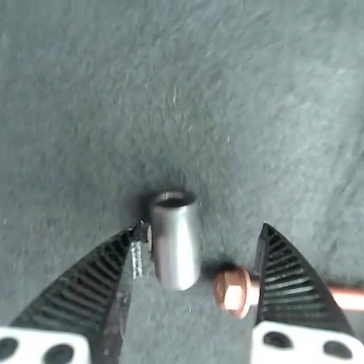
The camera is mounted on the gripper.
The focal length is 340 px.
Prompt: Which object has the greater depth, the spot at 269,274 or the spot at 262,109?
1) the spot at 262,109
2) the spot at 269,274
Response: 1) the spot at 262,109

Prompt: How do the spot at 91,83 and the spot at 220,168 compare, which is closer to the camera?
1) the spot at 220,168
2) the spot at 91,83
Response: 2) the spot at 91,83

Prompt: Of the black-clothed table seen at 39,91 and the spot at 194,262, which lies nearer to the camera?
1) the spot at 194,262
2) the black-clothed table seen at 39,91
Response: 2) the black-clothed table seen at 39,91

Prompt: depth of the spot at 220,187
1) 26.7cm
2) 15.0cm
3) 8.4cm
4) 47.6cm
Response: 2) 15.0cm

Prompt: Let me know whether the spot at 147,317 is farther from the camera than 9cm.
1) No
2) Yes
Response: 2) Yes

